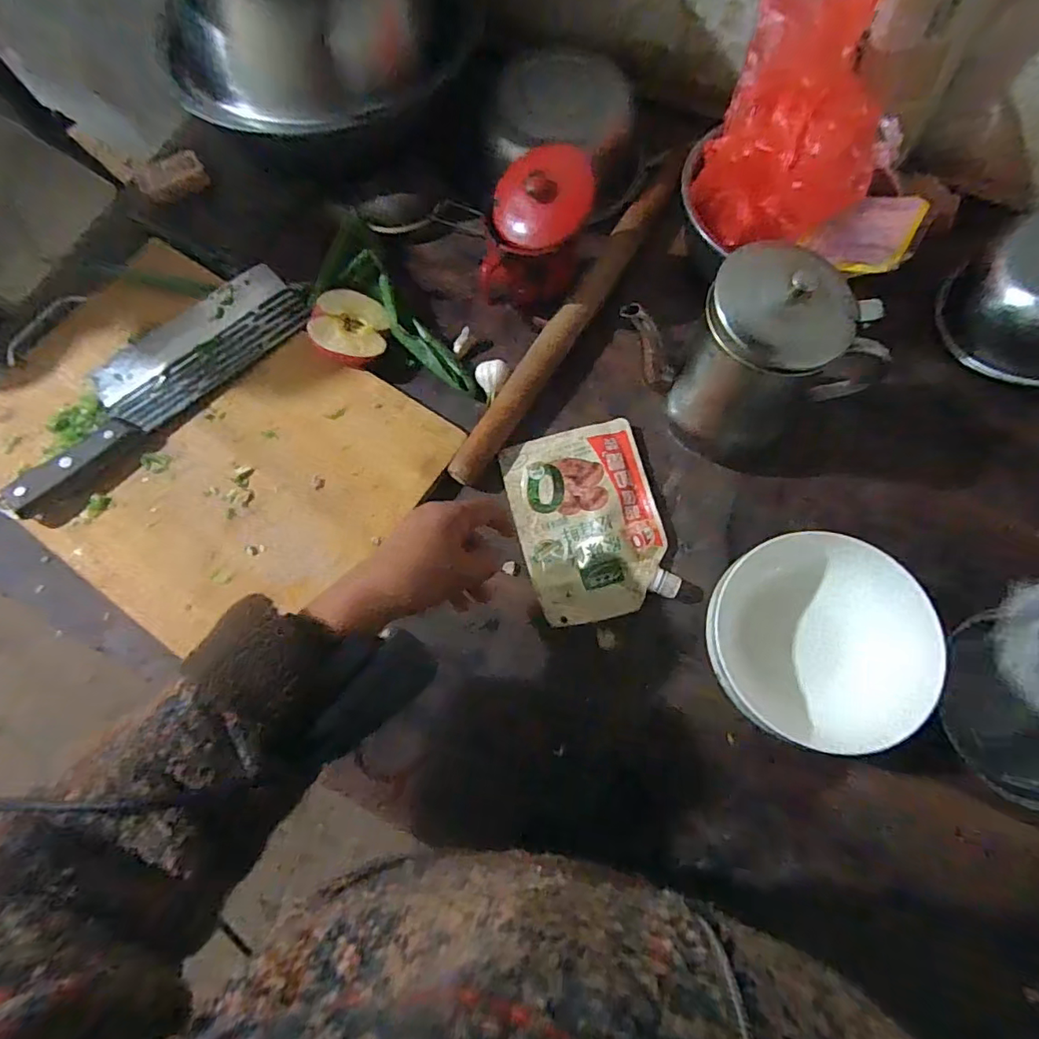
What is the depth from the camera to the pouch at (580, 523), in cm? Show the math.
Opposite edges: (559, 432), (615, 618)
Actual span across the line of sight: about 17.2 cm
Apparent span = sqrt((615 - 559)^2 + (618 - 432)^2) = 194 px
Focal length: about 540 px
Distance from the camera = focal length * actual span / apparent span = 540 * 17.2 / 194 = 47.9 cm
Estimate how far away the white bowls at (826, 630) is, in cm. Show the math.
Opposite edges: (705, 640), (945, 640)
Actual span across the line of sight: about 18.8 cm
Apparent span = 945 - 705 = 240 px
Distance from the camera = focal length * actual span / apparent span = 540 * 18.8 / 240 = 42.3 cm
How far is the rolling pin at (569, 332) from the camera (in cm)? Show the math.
Opposite edges: (686, 154), (456, 481)
Actual span across the line of sight: about 38.3 cm
Apparent span = sqrt((686 - 456)^2 + (481 - 154)^2) = 400 px
Distance from the camera = focal length * actual span / apparent span = 540 * 38.3 / 400 = 51.7 cm
